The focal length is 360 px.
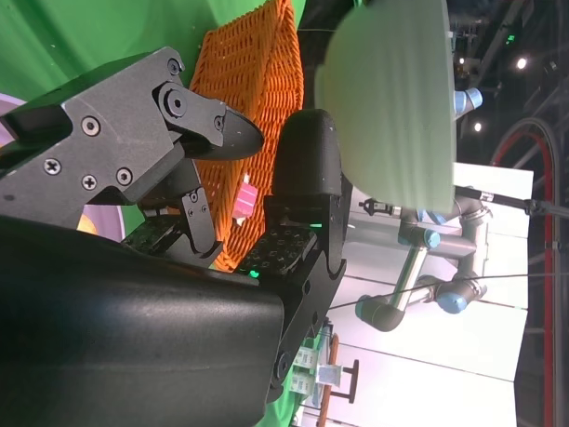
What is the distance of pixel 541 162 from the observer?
4.559 metres

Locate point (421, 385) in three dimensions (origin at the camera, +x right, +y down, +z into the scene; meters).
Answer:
(0.700, 0.878, 1.821)

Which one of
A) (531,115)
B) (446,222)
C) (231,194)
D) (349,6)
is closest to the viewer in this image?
(231,194)

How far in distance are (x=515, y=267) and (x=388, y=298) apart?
2.828ft

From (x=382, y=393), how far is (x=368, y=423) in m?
0.157

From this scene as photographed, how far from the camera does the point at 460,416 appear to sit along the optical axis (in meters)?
1.737

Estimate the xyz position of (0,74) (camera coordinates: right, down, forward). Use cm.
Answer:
(-14.3, -7.0, 18.1)

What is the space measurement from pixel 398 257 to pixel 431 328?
410 millimetres

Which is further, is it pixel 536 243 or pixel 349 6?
pixel 536 243

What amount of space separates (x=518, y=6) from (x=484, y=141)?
177.1 centimetres

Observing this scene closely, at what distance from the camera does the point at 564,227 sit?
12.241 feet

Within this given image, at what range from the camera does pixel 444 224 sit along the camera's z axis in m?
1.774

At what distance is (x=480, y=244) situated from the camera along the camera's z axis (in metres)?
1.696

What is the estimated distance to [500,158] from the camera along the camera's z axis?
16.623ft

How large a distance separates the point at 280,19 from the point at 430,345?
1.934 metres

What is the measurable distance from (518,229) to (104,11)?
2.199 metres

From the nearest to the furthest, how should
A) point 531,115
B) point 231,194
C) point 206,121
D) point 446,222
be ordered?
point 206,121, point 231,194, point 446,222, point 531,115

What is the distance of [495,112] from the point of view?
520.4 centimetres

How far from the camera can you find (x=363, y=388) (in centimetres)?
185.1

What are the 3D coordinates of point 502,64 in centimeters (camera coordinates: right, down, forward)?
(309.6, -211.6, 501.7)

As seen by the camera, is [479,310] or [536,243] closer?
[479,310]

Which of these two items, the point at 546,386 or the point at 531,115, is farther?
the point at 531,115

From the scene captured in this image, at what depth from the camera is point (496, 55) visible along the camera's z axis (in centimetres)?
496.4
